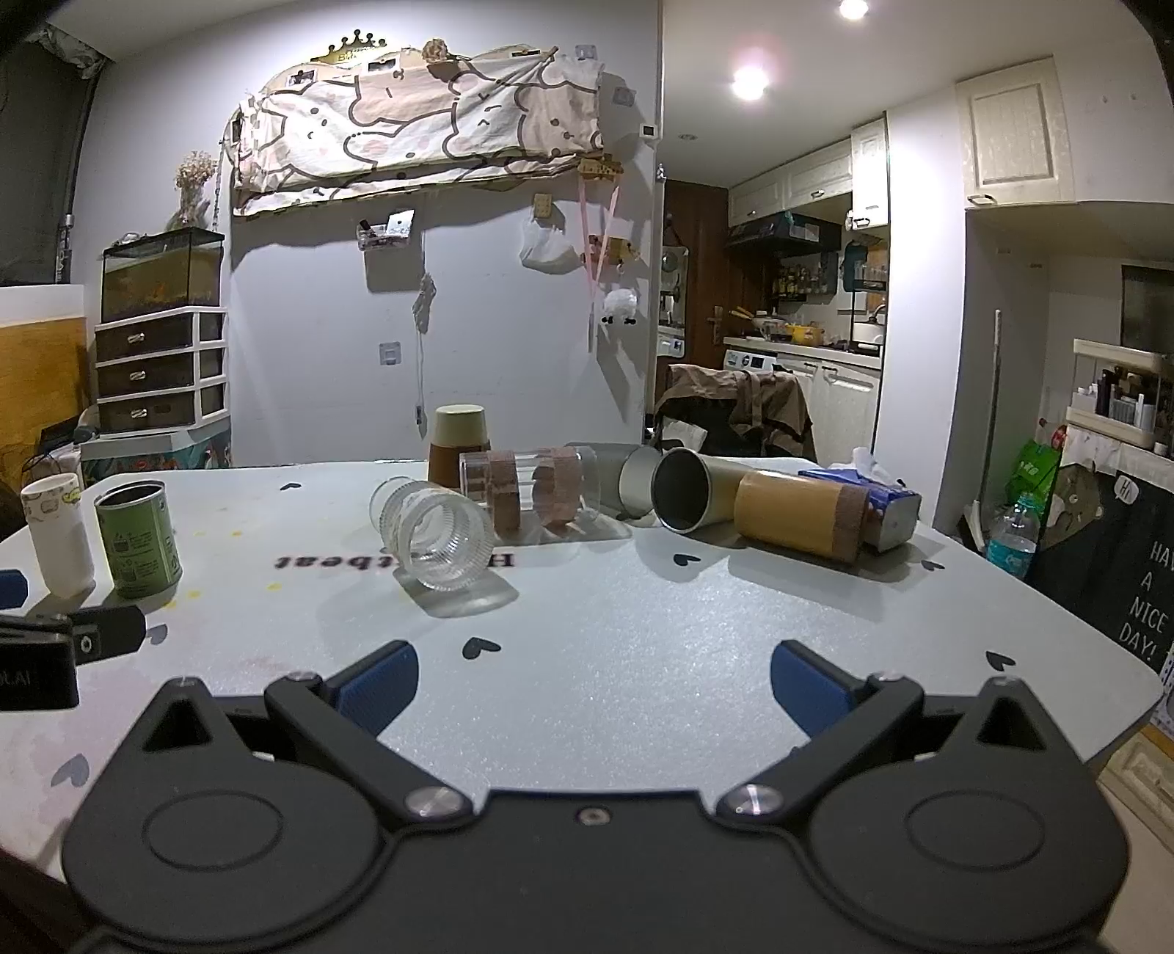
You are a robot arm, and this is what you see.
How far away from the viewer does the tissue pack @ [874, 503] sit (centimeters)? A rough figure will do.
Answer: About 47cm
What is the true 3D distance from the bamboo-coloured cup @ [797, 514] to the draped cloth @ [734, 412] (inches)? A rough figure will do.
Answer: About 39in
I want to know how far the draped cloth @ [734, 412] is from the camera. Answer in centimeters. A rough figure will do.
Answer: About 141cm
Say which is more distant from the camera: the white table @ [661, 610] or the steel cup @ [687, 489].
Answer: The steel cup
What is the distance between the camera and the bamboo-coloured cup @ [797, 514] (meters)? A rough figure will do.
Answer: About 0.47m
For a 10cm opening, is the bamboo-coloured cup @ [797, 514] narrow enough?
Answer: Yes
